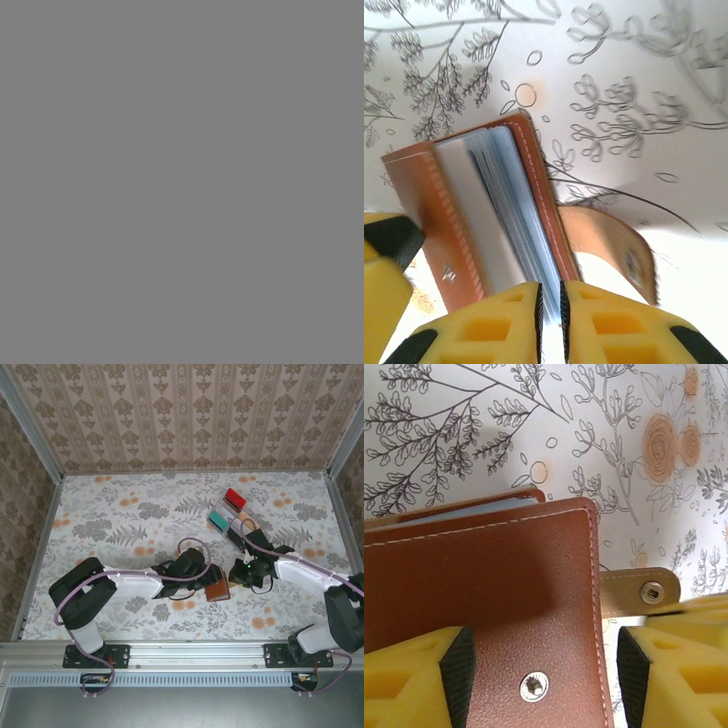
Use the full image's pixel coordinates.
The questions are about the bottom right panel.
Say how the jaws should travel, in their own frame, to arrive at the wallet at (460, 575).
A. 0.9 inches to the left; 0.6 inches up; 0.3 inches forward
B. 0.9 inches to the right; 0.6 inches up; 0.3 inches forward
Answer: A
